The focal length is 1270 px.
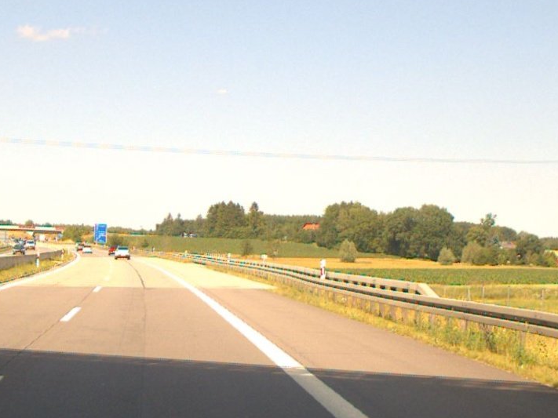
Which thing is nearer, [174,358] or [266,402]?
[266,402]

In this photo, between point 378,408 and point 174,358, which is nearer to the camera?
point 378,408

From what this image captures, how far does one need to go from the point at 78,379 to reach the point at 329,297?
2381 cm

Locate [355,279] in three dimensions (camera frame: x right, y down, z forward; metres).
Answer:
(2.04, 1.81, 34.28)

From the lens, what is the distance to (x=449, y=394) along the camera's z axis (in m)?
13.9

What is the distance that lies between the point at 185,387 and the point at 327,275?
1013 inches

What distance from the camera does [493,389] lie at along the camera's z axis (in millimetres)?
14379

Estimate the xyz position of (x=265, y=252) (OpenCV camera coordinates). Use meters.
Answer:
(-0.84, 2.53, 75.85)

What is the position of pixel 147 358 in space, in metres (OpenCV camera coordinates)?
(-1.86, 2.02, 17.85)

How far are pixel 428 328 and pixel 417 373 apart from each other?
771 centimetres

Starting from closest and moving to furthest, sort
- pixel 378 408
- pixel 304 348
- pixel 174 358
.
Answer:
pixel 378 408 < pixel 174 358 < pixel 304 348

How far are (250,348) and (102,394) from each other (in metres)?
6.62

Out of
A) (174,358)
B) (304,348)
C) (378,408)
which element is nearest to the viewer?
(378,408)

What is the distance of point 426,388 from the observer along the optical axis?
14.4 meters

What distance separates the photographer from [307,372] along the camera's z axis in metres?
16.2

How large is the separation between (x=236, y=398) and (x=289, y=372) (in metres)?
2.84

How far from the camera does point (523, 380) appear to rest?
15444 millimetres

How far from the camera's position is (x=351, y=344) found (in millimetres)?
20921

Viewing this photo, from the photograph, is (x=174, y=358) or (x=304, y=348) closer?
(x=174, y=358)

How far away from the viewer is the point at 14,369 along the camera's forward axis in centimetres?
1595

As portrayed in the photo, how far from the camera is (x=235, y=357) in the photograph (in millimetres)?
18434

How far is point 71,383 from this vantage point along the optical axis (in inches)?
563

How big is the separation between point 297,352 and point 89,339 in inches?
159
